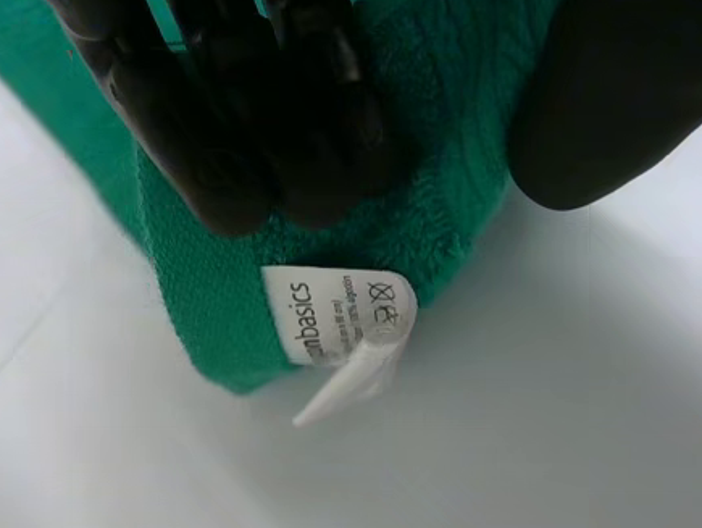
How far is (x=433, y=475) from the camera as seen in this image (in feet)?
0.801

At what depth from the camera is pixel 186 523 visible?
25.8cm

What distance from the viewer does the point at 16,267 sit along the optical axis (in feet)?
1.011

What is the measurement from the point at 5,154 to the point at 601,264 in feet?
0.959

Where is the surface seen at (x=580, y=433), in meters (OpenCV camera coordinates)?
(0.087, 0.064, 0.238)

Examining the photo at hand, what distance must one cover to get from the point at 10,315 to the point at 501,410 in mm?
225

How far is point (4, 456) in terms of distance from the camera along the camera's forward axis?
0.924 ft

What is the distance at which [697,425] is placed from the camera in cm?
23.1

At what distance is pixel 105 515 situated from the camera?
265 mm

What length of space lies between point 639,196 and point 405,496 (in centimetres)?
15.5

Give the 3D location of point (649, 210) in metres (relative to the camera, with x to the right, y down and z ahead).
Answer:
(0.125, -0.022, 0.258)

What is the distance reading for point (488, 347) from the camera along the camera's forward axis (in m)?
0.253

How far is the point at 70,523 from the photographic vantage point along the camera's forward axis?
267 millimetres

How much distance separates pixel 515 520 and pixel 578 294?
0.295 feet

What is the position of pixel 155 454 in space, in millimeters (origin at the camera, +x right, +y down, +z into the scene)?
(-80, 78, 268)

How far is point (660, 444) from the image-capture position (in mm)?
232

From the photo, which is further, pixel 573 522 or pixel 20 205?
pixel 20 205

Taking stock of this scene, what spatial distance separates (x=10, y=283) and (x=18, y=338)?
28 mm

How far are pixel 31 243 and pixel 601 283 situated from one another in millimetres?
261
